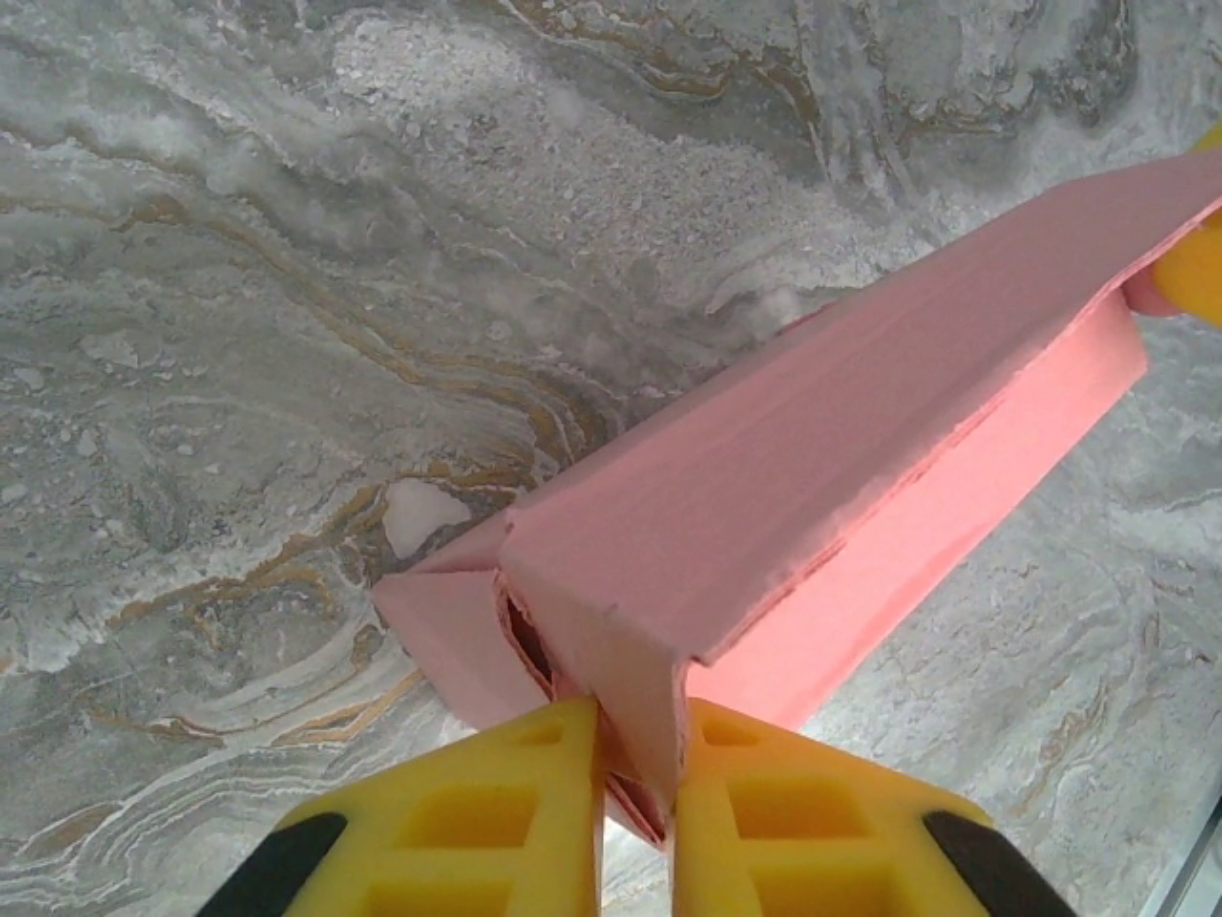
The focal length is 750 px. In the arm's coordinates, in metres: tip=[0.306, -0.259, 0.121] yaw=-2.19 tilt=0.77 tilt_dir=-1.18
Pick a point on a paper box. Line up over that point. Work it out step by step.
Paper box: pixel (802, 499)
Spot straight below the gripper: (503, 694)
Gap right in the image ≈ 0.005 m
Gap up in the image ≈ 0.027 m
Image right, in the arm's axes = (cos(yaw), sin(yaw)) = (cos(-2.19), sin(-2.19)) = (-0.580, -0.814)
Image up, in the arm's axes = (-sin(yaw), cos(yaw)) = (0.814, -0.580)
Move = gap right × image right + gap up × image up = 0.005 × (-0.580, -0.814) + 0.027 × (0.814, -0.580) = (0.019, -0.020) m
Target = tip + move = (0.306, -0.259) + (0.019, -0.020) = (0.325, -0.279) m
Length of the move = √(0.019² + (-0.020)²) = 0.028 m
Lined up to begin with (within 0.02 m)? 0.028 ≥ 0.02, so no
